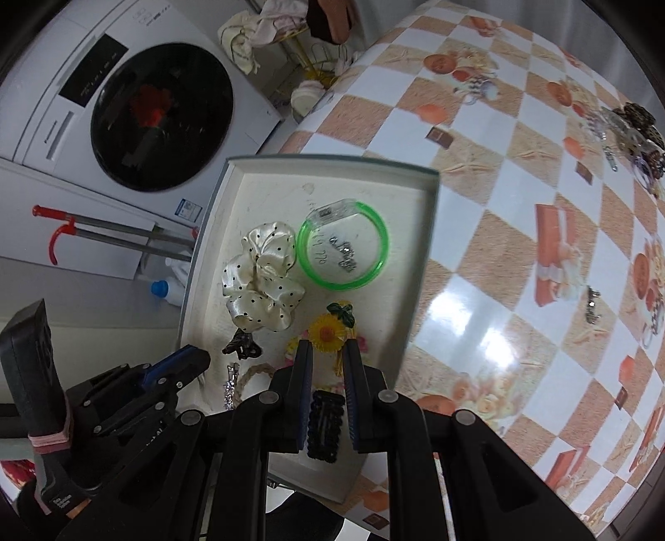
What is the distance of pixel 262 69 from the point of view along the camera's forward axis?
0.846 metres

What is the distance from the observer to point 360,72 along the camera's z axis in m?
0.236

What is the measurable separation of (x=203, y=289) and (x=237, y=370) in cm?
9.3

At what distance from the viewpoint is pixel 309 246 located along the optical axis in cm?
22.5

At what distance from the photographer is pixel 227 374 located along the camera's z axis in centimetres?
24.5

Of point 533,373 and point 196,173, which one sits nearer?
point 533,373

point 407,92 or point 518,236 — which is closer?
point 518,236

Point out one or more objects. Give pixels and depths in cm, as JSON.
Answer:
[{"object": "sunflower charm", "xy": [328, 331], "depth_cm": 12.5}, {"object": "black barrette", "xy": [324, 423], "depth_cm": 19.2}, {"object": "checkered tabletop", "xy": [498, 215], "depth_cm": 18.0}]

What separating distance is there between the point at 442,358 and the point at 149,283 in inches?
38.83

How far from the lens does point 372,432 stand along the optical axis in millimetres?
69

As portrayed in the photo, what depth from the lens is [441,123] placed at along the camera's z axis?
20.1 cm

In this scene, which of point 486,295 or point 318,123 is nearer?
point 486,295

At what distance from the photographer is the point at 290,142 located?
25.6 cm

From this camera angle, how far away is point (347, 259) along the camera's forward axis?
0.700 feet

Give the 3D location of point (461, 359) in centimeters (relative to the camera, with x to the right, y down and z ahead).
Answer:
(11.0, 6.1, 18.1)

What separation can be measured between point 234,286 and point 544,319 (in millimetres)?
269

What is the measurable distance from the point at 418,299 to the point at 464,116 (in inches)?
7.87

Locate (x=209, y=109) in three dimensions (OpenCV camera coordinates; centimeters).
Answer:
(-38.1, -57.1, 62.8)
